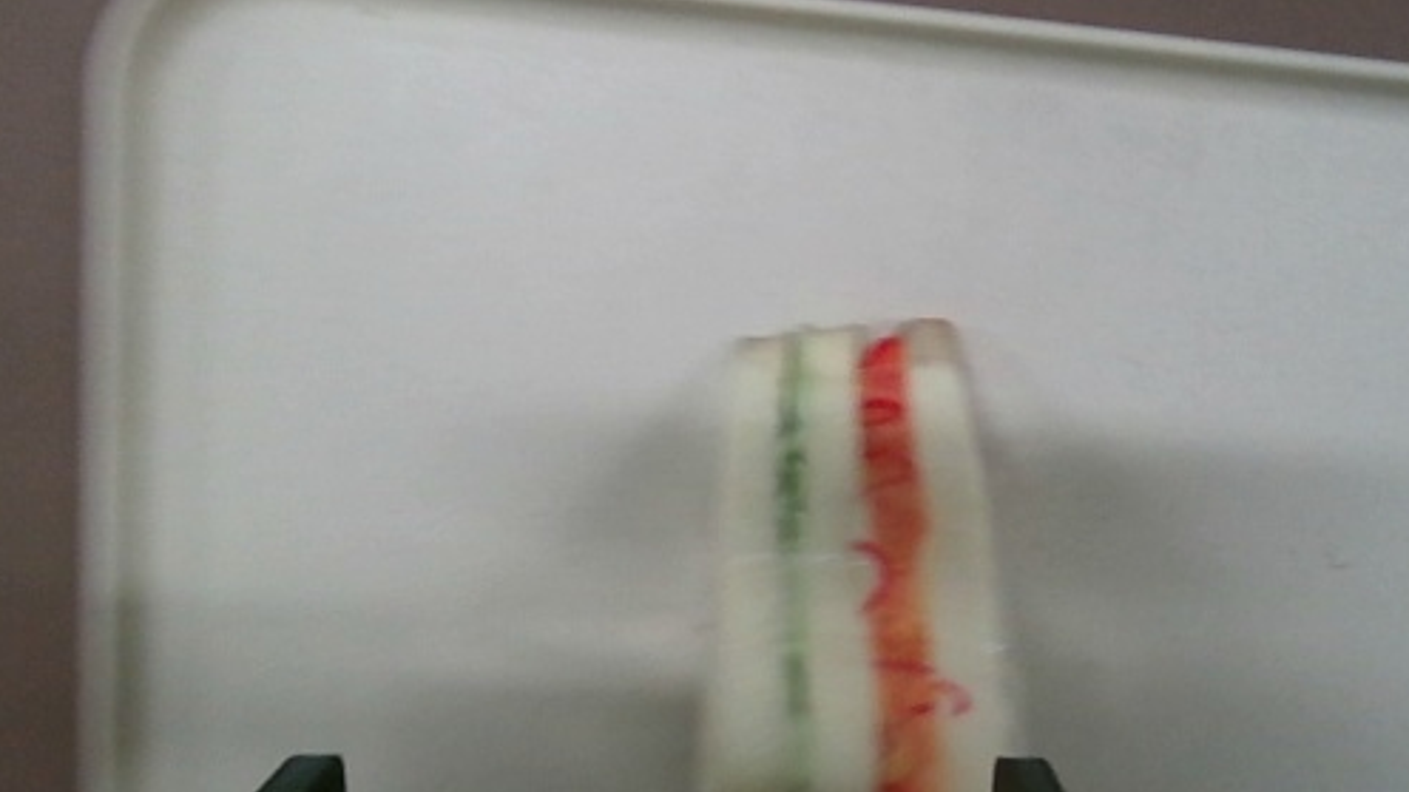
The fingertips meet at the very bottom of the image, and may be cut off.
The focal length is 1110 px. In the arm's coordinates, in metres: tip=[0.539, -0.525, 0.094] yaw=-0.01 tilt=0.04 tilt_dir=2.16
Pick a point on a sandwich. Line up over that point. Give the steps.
Sandwich: at (853, 719)
Going straight down, the gripper lands at: (693, 699)
Offset right in the picture ≈ 0.027 m
Offset up in the picture ≈ 0.001 m
Picture right, in the arm's axes = (cos(yaw), sin(yaw)) = (cos(-0.01), sin(-0.01)) = (1.000, -0.010)
Picture up, in the arm's axes = (-sin(yaw), cos(yaw)) = (0.010, 1.000)
Move = offset right × picture right + offset up × picture up = 0.027 × (1.000, -0.010) + 0.001 × (0.010, 1.000) = (0.027, 0.001) m
Goal = tip + move = (0.539, -0.525) + (0.027, 0.001) = (0.566, -0.524) m
Distance to move = √(0.027² + 0.001²) = 0.027 m
Lined up before moving (within 0.02 m)? 0.027 ≥ 0.02, so no
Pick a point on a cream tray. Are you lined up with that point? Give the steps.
Cream tray: at (416, 293)
Going straight down, the gripper lands at: (693, 699)
Offset right in the picture ≈ -0.065 m
Offset up in the picture ≈ 0.070 m
Picture right, in the arm's axes = (cos(yaw), sin(yaw)) = (cos(-0.01), sin(-0.01)) = (1.000, -0.010)
Picture up, in the arm's axes = (-sin(yaw), cos(yaw)) = (0.010, 1.000)
Move = offset right × picture right + offset up × picture up = -0.065 × (1.000, -0.010) + 0.070 × (0.010, 1.000) = (-0.064, 0.071) m
Goal = tip + move = (0.539, -0.525) + (-0.064, 0.071) = (0.475, -0.454) m
Distance to move = √((-0.064)² + 0.071²) = 0.096 m
Lined up (within 0.02 m)? 0.096 ≥ 0.02, so no
